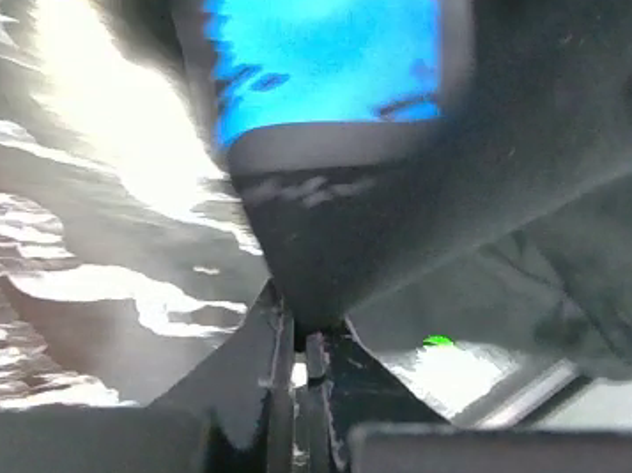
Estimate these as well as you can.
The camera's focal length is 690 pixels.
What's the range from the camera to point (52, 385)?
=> 28.5 centimetres
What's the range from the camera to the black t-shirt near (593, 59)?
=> 20.5 centimetres
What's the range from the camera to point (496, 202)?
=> 21.0 centimetres
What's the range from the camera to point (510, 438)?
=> 3.4 centimetres
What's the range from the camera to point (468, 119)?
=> 20.1 centimetres
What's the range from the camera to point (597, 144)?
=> 21.4 centimetres
